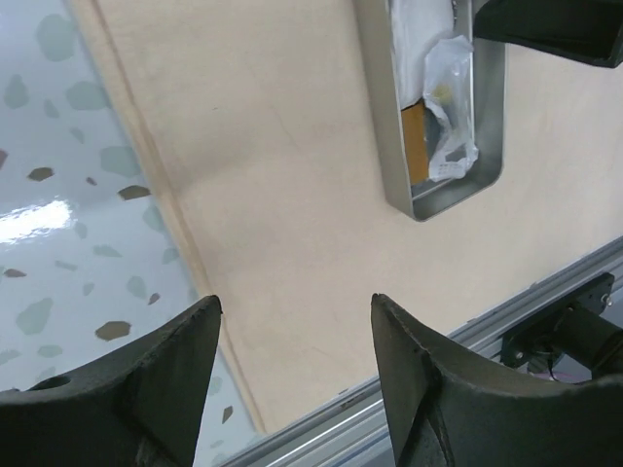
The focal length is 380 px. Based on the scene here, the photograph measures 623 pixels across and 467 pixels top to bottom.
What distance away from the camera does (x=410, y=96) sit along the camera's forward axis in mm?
244

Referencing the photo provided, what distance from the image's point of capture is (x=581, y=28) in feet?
0.566

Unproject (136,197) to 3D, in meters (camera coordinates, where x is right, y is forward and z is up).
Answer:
(-0.099, 0.206, 0.021)

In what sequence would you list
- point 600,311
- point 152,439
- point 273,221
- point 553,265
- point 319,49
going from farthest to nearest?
1. point 600,311
2. point 553,265
3. point 273,221
4. point 319,49
5. point 152,439

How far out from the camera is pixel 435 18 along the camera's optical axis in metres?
0.232

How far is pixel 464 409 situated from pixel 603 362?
1.616 feet

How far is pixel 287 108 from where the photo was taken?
21.9cm

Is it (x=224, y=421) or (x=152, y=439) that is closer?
(x=152, y=439)

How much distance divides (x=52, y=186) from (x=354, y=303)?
8.65 inches

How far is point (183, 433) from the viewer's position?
0.336 feet

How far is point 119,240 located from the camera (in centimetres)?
21.1

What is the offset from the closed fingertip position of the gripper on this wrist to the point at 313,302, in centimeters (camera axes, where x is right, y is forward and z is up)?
(0.5, 14.2, -2.5)

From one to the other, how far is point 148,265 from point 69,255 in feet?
0.132

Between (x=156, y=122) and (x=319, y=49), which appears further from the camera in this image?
(x=319, y=49)

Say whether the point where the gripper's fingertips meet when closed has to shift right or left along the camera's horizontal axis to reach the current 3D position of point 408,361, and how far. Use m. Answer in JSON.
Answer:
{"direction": "right", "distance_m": 0.030}

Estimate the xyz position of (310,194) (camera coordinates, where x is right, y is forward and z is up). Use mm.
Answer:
(-5, 249, 28)

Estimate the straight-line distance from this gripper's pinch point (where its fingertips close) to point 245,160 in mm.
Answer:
106

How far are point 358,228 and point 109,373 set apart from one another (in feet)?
0.718

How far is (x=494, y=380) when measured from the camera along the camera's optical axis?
67mm

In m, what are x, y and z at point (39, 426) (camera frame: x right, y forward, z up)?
(-0.036, 0.049, -0.025)

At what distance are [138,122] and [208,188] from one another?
0.049 meters

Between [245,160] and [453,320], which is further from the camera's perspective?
[453,320]

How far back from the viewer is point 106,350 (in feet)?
0.768

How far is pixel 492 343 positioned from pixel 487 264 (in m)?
0.133

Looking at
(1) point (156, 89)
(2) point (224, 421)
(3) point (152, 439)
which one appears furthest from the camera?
(2) point (224, 421)

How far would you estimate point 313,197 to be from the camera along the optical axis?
9.93 inches

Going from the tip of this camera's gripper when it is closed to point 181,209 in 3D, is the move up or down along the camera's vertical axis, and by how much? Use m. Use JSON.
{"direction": "up", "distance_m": 0.040}
